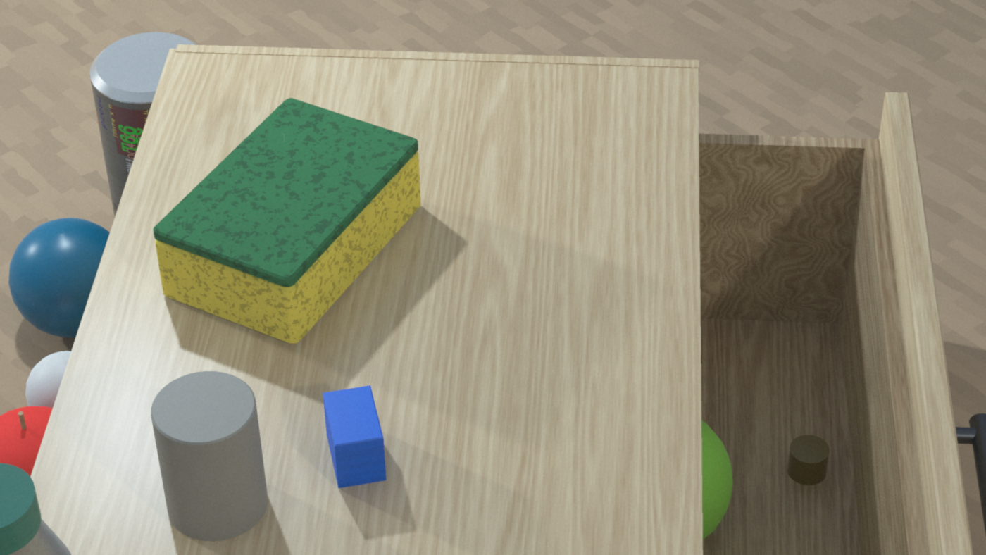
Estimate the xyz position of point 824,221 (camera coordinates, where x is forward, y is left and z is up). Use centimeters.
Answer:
(109.6, -17.7, 3.0)

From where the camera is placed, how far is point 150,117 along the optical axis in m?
1.03

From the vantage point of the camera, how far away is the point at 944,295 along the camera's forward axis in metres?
1.17

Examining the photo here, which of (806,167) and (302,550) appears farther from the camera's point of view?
(806,167)

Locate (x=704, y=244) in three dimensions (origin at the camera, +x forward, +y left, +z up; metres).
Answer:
(1.112, -0.115, 0.018)

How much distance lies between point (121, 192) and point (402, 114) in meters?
0.23

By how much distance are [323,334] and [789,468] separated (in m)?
0.28

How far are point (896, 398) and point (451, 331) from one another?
0.20m

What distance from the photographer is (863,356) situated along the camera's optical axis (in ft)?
3.40

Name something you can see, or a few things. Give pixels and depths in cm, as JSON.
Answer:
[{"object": "cap", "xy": [808, 460], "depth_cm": 104.3}, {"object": "ball", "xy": [56, 273], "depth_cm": 111.1}]

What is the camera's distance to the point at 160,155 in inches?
39.50

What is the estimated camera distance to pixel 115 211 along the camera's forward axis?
1.20 meters

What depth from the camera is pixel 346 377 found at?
0.88 metres

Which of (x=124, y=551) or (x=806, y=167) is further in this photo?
(x=806, y=167)

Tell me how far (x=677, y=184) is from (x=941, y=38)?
453 mm

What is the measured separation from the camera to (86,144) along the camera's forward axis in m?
1.29

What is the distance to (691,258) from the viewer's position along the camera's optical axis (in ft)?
3.08

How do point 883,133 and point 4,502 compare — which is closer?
point 4,502
